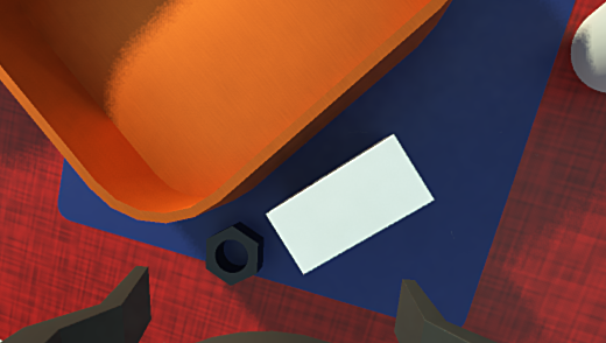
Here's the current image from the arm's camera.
Tell me the distance from the viewpoint to the nut at (226, 266).
[A] 2.5 in [B] 5.5 in [C] 11.9 in
C
Tell me the distance from the viewpoint to the bin at (190, 37).
[A] 5.7 in [B] 25.3 in [C] 12.0 in [D] 2.7 in
C
Tell me the distance from the viewpoint to the block at (350, 204).
[A] 9.2 in [B] 16.9 in [C] 5.0 in
A
Tell me the distance from the viewpoint to pixel (388, 78).
[A] 5.3 in [B] 25.0 in [C] 11.5 in [D] 54.0 in
C
Tell me the distance from the viewpoint to pixel (71, 240).
[A] 23.3 in [B] 13.0 in [C] 7.3 in [D] 4.1 in
B
Tell me the distance from the viewpoint to pixel (25, 321).
[A] 7.1 in [B] 13.4 in [C] 3.7 in [D] 2.0 in
B
